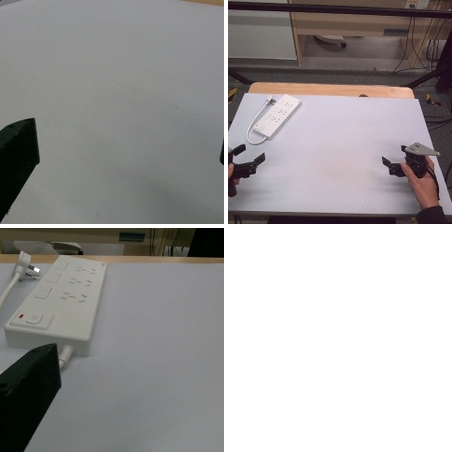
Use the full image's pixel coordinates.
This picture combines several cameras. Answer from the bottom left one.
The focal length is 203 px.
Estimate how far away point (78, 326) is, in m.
0.22
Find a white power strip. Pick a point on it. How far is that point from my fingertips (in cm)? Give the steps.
Where the fingertips would meet: pixel (142, 353), depth ≈ 11.4 cm
White power strip: pixel (60, 306), depth ≈ 24.4 cm
Forward = object depth − fingertip depth = 24.4 − 11.4 = 13.0 cm
Right of the fingertips ≈ -8.8 cm
Down from the fingertips ≈ -4.9 cm
Straight-line distance = √(forward² + right² + down²) = √(13.0² + (-8.8)² + (-4.9)²) = 16.4 cm
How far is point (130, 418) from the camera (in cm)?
17.7
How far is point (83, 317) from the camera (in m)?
0.24
